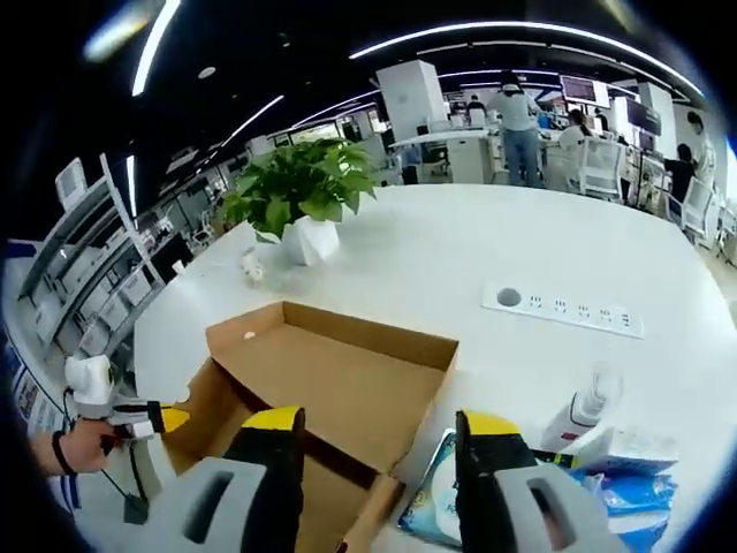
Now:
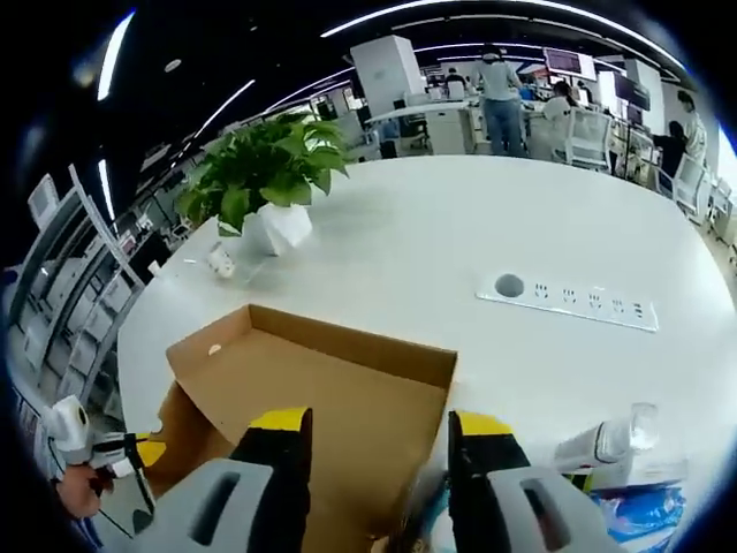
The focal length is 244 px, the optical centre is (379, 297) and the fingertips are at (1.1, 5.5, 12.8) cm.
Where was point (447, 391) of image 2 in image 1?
[445, 371]
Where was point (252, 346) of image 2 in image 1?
[283, 336]
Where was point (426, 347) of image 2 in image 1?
[430, 336]
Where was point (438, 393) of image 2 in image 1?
[438, 373]
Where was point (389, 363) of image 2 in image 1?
[396, 349]
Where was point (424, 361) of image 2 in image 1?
[427, 347]
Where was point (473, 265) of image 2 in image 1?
[479, 278]
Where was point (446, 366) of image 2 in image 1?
[447, 352]
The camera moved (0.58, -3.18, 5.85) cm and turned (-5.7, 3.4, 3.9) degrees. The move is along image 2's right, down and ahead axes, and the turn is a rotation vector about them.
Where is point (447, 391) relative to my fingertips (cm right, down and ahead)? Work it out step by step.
Match in image 1: (445, 371)
Lens distortion: small
With the camera's turn undone = (445, 371) rotated by (5.7, -3.4, -3.9) degrees = (432, 340)
Disparity in y = 340 - 391 = -51 px
Pixels from centre = 340 - 297 = 43 px
Depth = (focal length * move down - pixels from centre * move ahead) / disparity = (244 * (-3.18) - 43 * 5.85) / (-51) = (-775.92 - 251.55) / (-51) = -1027.47 / (-51) = 20.1 cm
Right of the camera ≈ 6.1 cm
Down from the camera ≈ 8.4 cm
From the fingertips = (right, down, depth) - fingertips = (6.1, 8.4, 20.1) - (1.1, 5.5, 12.8) = (5.0, 2.9, 7.3) cm
Is that point where the fingertips would close? no
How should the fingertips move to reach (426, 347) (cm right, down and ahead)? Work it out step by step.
Match in image 1: (430, 336)
Lens distortion: small
With the camera's turn undone = (430, 336) rotated by (5.7, -3.4, -3.9) degrees = (416, 308)
Disparity in y = 308 - 347 = -39 px
Pixels from centre = 308 - 297 = 11 px
Depth = (focal length * move down - pixels from centre * move ahead) / disparity = (244 * (-3.18) - 11 * 5.85) / (-39) = (-775.92 - 64.35) / (-39) = -840.27 / (-39) = 21.5 cm
Right of the camera ≈ 4.3 cm
Down from the camera ≈ 4.5 cm
From the fingertips = (right, down, depth) - fingertips = (4.3, 4.5, 21.5) - (1.1, 5.5, 12.8) = (3.2, -1.0, 8.7) cm
Is that point where the fingertips would close? no
